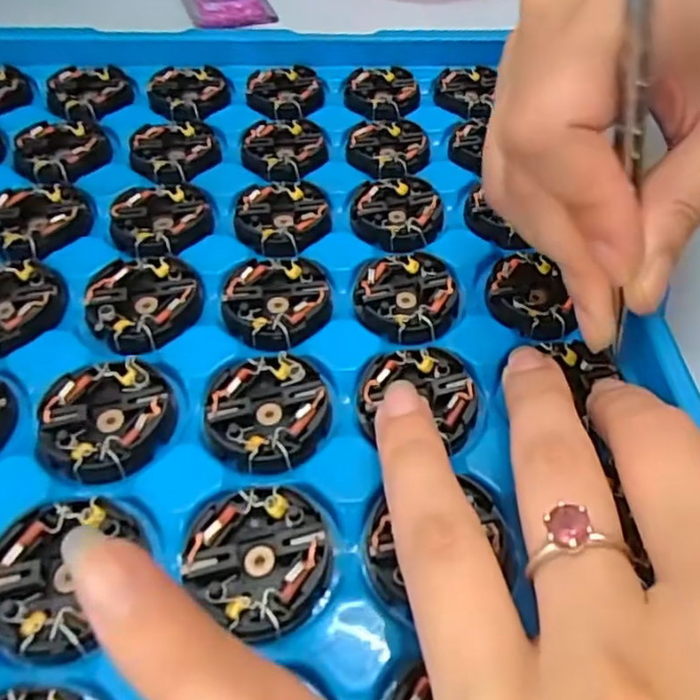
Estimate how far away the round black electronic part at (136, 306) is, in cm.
19.5
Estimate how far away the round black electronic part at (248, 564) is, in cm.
14.7
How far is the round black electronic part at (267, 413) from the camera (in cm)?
17.2
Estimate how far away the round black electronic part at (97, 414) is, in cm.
16.8
